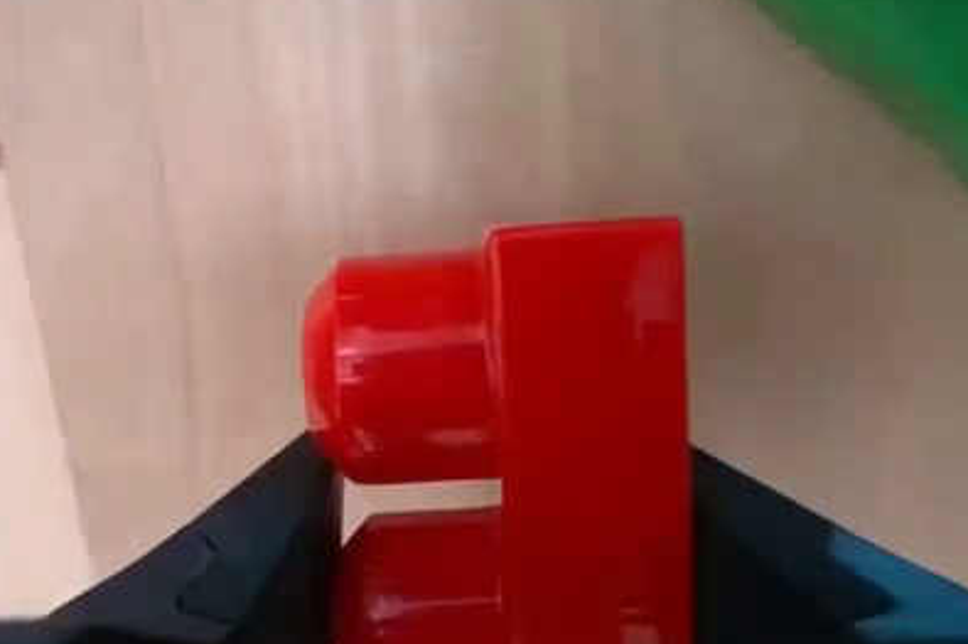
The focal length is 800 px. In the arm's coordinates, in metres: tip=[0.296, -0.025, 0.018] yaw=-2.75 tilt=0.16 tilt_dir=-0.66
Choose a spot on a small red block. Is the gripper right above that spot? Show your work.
Small red block: at (563, 490)
Where the gripper would land: (483, 476)
Error right in the image ≈ 0.008 m
Error up in the image ≈ 0.010 m
Image right, in the arm's axes = (cos(yaw), sin(yaw)) = (cos(-2.75), sin(-2.75)) = (-0.924, -0.382)
Image up, in the arm's axes = (-sin(yaw), cos(yaw)) = (0.382, -0.924)
Move = error right × image right + error up × image up = 0.008 × (-0.924, -0.382) + 0.010 × (0.382, -0.924) = (-0.004, -0.012) m
Target = tip + move = (0.296, -0.025) + (-0.004, -0.012) = (0.292, -0.037) m
Distance to move = √((-0.004)² + (-0.012)²) = 0.013 m
Lined up (within 0.02 m)? 0.013 < 0.02, so yes
